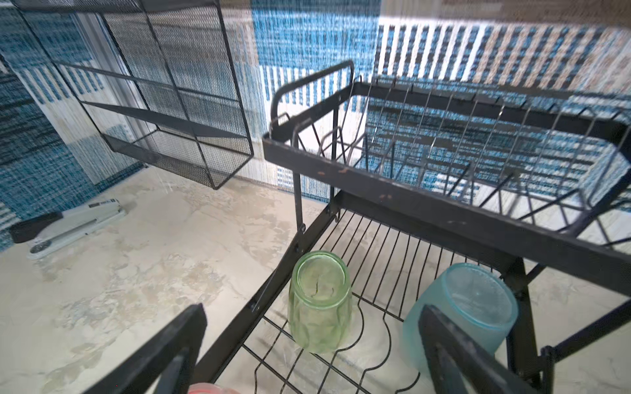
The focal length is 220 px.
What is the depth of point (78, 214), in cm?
42.3
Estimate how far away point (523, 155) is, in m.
0.337
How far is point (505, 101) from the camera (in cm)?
31.3
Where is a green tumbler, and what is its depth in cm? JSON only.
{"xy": [319, 300], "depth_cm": 22.7}
